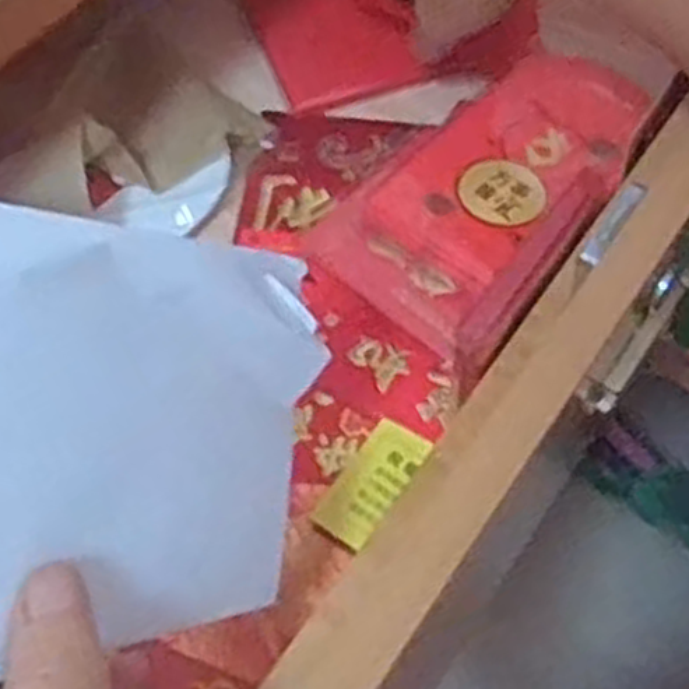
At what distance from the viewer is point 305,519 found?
42.8cm

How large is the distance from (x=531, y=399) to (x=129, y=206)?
0.229 metres

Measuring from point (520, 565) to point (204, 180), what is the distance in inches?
31.30

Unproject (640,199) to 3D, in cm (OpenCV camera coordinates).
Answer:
(10.0, -4.9, 35.2)

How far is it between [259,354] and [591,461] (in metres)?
0.847

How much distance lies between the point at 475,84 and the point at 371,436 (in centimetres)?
19.3

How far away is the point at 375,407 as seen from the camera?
450 mm

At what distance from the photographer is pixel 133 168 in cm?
48.1

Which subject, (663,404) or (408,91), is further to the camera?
(663,404)

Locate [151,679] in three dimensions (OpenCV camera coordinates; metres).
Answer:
(-0.065, 0.115, 0.406)

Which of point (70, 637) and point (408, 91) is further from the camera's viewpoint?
point (408, 91)

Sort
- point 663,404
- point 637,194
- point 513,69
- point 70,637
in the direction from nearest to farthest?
point 70,637, point 637,194, point 513,69, point 663,404

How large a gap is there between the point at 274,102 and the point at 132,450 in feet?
0.910

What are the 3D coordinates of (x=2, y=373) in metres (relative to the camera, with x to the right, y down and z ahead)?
(-0.075, 0.005, 0.253)

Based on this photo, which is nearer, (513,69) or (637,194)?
(637,194)

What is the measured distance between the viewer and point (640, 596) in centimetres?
115.2

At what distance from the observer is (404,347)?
45.9 centimetres

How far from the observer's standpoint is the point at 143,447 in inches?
11.67

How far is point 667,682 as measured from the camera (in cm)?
115.9

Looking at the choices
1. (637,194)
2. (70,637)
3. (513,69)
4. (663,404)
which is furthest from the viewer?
(663,404)

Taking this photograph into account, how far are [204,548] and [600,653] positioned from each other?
956 mm

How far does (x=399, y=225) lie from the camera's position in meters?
0.468

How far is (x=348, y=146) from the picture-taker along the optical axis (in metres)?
0.514
